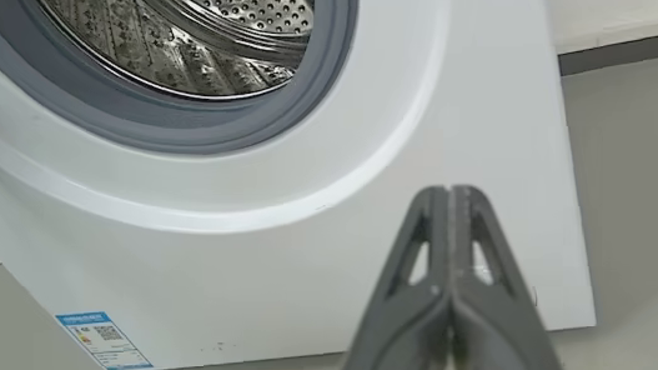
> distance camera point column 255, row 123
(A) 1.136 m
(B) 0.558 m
(B) 0.558 m
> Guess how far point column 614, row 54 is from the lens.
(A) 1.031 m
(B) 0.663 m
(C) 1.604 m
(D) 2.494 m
(A) 1.031 m
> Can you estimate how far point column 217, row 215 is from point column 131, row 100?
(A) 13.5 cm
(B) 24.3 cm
(A) 13.5 cm
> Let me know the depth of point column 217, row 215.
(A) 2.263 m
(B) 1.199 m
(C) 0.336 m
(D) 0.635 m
(D) 0.635 m
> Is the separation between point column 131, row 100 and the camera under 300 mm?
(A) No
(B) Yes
(A) No
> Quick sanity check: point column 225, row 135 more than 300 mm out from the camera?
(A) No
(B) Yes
(B) Yes
